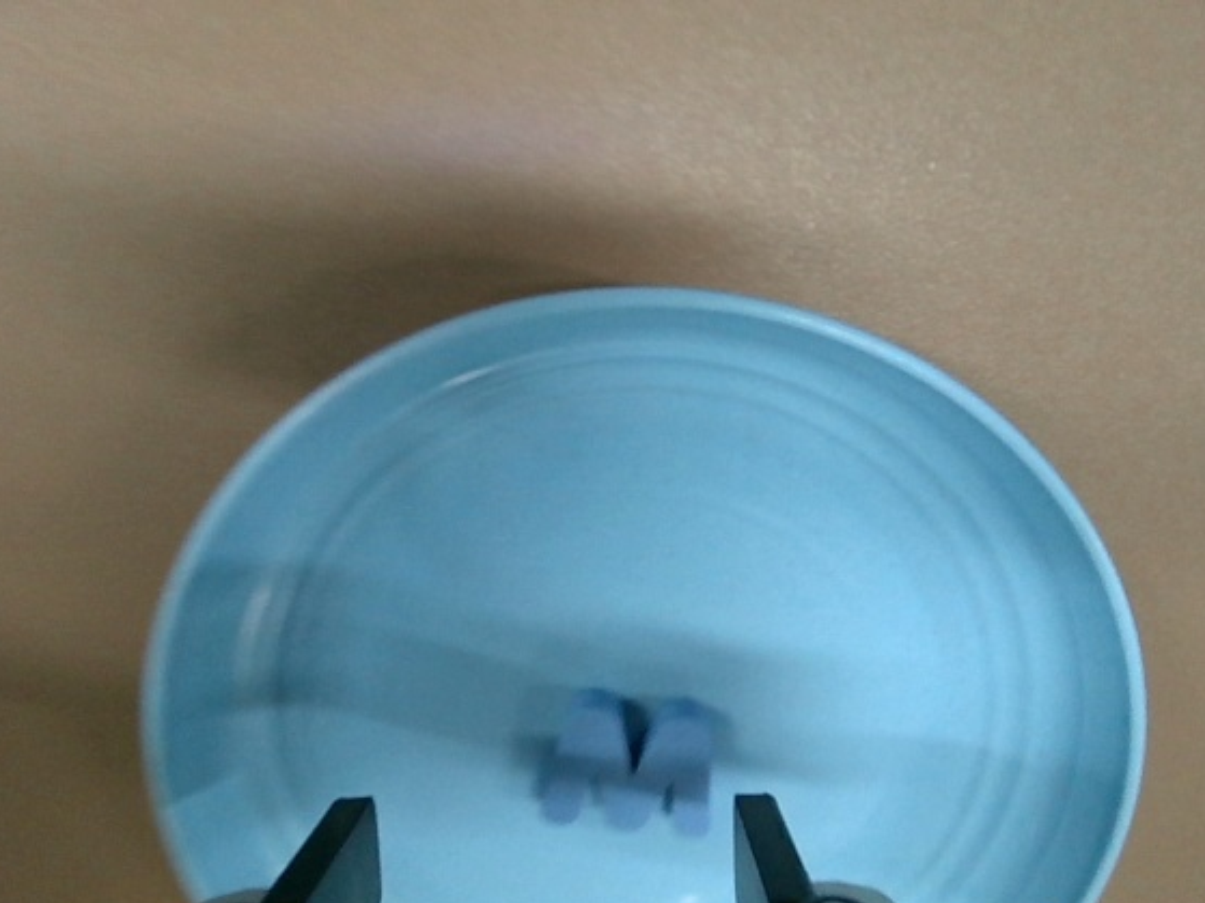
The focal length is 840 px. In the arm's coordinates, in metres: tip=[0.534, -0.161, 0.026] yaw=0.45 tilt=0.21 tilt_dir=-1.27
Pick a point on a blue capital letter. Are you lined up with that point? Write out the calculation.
Blue capital letter: pixel (621, 761)
Spot straight below the gripper: (561, 772)
Error right in the picture ≈ 0.012 m
Error up in the picture ≈ 0.003 m
Picture right, in the arm's axes = (cos(yaw), sin(yaw)) = (cos(0.45), sin(0.45)) = (0.900, 0.435)
Picture up, in the arm's axes = (-sin(yaw), cos(yaw)) = (-0.435, 0.900)
Move = error right * picture right + error up * picture up = 0.012 * (0.900, 0.435) + 0.003 * (-0.435, 0.900) = (0.009, 0.008) m
New position = tip + move = (0.534, -0.161) + (0.009, 0.008) = (0.543, -0.153) m
Distance to move = sqrt(0.009^2 + 0.008^2) = 0.012 m
Lined up (within 0.02 m)? 0.012 < 0.02, so yes
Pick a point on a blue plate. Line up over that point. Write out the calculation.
Blue plate: pixel (930, 559)
Spot straight below the gripper: (561, 772)
Error right in the picture ≈ 0.075 m
Error up in the picture ≈ 0.048 m
Picture right, in the arm's axes = (cos(yaw), sin(yaw)) = (cos(0.45), sin(0.45)) = (0.900, 0.435)
Picture up, in the arm's axes = (-sin(yaw), cos(yaw)) = (-0.435, 0.900)
Move = error right * picture right + error up * picture up = 0.075 * (0.900, 0.435) + 0.048 * (-0.435, 0.900) = (0.047, 0.076) m
New position = tip + move = (0.534, -0.161) + (0.047, 0.076) = (0.581, -0.085) m
Distance to move = sqrt(0.047^2 + 0.076^2) = 0.089 m
Lined up already (within 0.02 m)? 0.089 >= 0.02, so no
